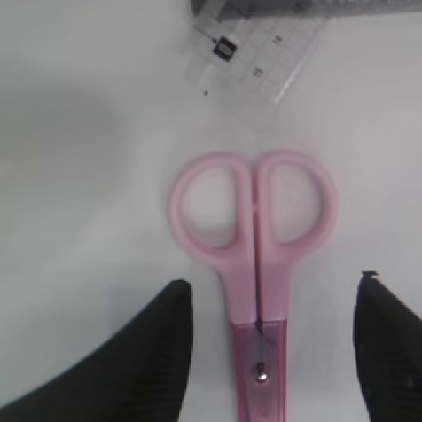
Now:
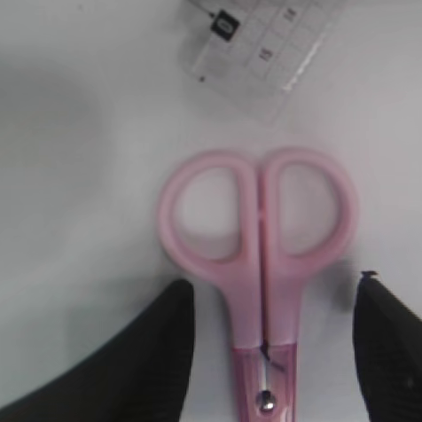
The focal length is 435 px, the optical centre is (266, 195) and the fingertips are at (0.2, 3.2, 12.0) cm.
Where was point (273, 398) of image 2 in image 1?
[266, 370]
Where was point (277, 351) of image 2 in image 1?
[269, 326]
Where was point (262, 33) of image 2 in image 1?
[255, 55]
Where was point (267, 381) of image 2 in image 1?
[261, 353]
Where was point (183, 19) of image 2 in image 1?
[191, 43]
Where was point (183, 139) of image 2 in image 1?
[189, 143]
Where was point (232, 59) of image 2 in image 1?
[230, 76]
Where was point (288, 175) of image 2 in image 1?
[279, 173]
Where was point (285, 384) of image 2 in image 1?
[276, 357]
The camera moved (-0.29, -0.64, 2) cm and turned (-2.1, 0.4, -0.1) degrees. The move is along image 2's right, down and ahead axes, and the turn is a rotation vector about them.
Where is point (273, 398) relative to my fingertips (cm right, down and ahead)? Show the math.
Match in image 1: (266, 370)
Lens distortion: small
With the camera's turn undone = (266, 370) rotated by (2.1, -0.4, 0.1) degrees = (263, 352)
Shift in y = 352 - 398 = -46 px
Pixels from centre = 352 - 195 = 157 px
Depth = (focal length * move down - pixels from centre * move ahead) / shift = (435 * (-0.64) - 157 * 2) / (-46) = (-278.4 - 314) / (-46) = -592.4 / (-46) = 12.9 cm
Right of the camera = (x - centre x) * depth / focal length = (273 - 266) * 12.9 / 435 = 0.2 cm
Down from the camera = (y - centre y) * depth / focal length = (398 - 195) * 12.9 / 435 = 6.0 cm
From the fingertips = (right, down, depth) - fingertips = (0.2, 6.0, 12.9) - (0.2, 3.2, 12.0) = (0.0, 2.8, 0.9) cm
Is that point where the fingertips would close? no
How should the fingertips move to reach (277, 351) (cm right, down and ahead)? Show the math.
Match in image 1: (269, 326)
Lens distortion: small
With the camera's turn undone = (269, 326) rotated by (2.1, -0.4, 0.1) degrees = (266, 309)
Shift in y = 309 - 351 = -42 px
Pixels from centre = 309 - 195 = 114 px
Depth = (focal length * move down - pixels from centre * move ahead) / shift = (435 * (-0.64) - 114 * 2) / (-42) = (-278.4 - 228) / (-42) = -506.4 / (-42) = 12.1 cm
Right of the camera = (x - centre x) * depth / focal length = (277 - 266) * 12.1 / 435 = 0.3 cm
Down from the camera = (y - centre y) * depth / focal length = (351 - 195) * 12.1 / 435 = 4.3 cm
From the fingertips = (right, down, depth) - fingertips = (0.3, 4.3, 12.1) - (0.2, 3.2, 12.0) = (0.1, 1.1, 0.1) cm
Is that point where the fingertips would close? maybe
